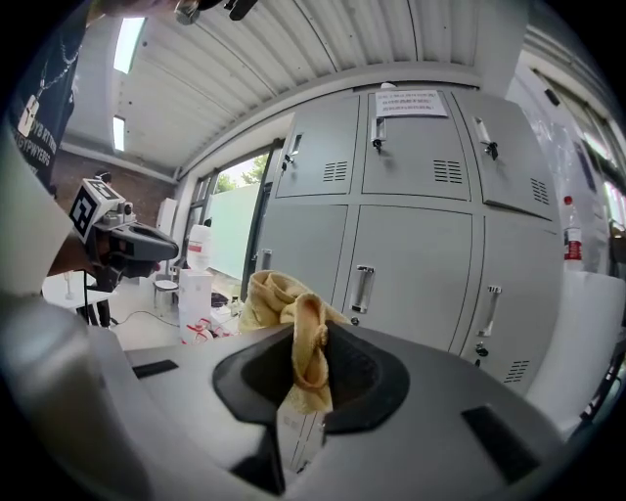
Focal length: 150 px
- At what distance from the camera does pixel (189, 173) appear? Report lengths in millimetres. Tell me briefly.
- The photo places pixel (189, 173) at a depth of 2677 mm.
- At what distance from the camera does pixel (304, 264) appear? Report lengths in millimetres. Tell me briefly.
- The photo places pixel (304, 264) at a depth of 394 mm.
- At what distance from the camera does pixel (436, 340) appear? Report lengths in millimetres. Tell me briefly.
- The photo places pixel (436, 340) at a depth of 228 mm.
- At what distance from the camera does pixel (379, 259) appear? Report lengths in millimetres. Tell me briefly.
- The photo places pixel (379, 259) at a depth of 313 mm.
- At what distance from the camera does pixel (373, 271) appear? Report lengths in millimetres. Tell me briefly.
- The photo places pixel (373, 271) at a depth of 316 mm.
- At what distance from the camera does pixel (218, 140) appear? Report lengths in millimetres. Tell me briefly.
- The photo places pixel (218, 140) at a depth of 1766 mm.
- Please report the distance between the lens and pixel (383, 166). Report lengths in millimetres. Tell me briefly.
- From the lens, pixel (383, 166) is about 330 mm away.
